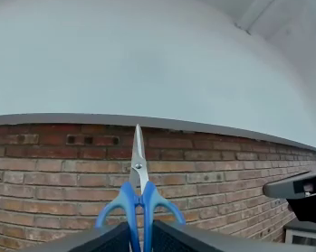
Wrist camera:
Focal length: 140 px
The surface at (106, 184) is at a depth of forty-nine centimetres.
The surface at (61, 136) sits fifty-one centimetres from the camera.
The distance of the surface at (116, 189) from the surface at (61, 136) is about thirty-four centimetres.
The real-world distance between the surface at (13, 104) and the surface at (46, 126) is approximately eighteen centimetres.
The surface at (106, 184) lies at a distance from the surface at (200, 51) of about ninety-two centimetres.
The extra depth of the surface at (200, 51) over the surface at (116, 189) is thirty-three centimetres.
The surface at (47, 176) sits forty-three centimetres from the camera.
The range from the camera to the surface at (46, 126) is fifty-one centimetres.
